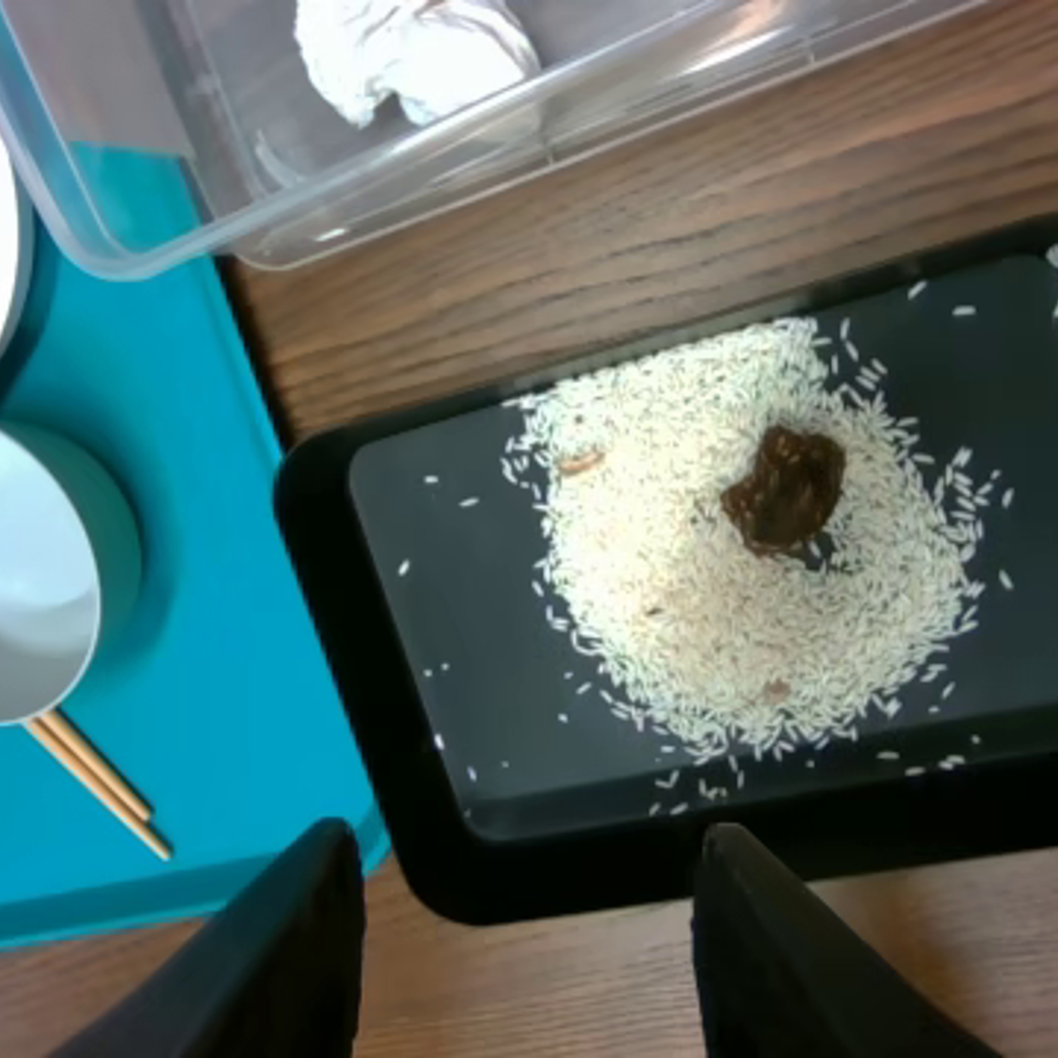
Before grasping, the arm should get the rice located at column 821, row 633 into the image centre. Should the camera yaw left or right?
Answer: right
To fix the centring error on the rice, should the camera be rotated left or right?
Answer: right
